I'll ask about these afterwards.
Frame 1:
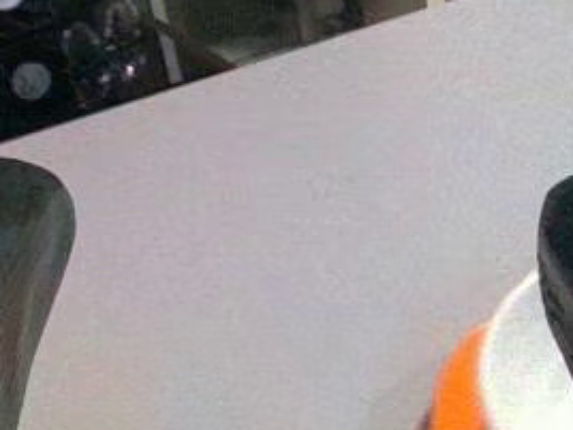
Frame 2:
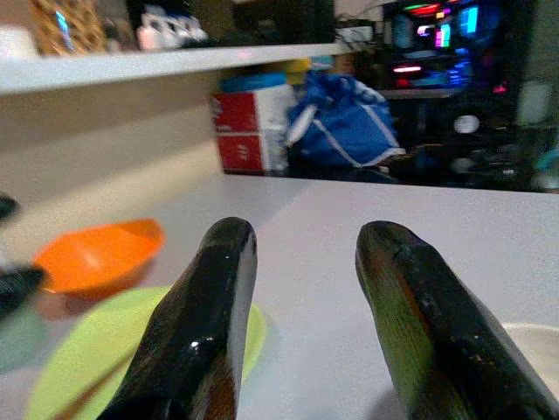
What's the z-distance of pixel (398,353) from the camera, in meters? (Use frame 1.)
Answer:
0.351 m or so.
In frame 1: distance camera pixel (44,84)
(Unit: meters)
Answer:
The depth is 0.969 m.
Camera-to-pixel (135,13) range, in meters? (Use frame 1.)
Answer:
Roughly 0.885 m.
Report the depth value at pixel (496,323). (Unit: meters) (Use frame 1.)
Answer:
It's about 0.252 m away.
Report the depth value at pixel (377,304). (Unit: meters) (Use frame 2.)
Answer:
Pixel (377,304) sits about 0.087 m away.
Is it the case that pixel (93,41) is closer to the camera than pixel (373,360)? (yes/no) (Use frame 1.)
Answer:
No
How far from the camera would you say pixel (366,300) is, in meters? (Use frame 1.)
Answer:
0.387 m from the camera.
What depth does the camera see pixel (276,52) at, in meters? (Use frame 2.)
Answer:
The camera is 0.868 m from pixel (276,52).
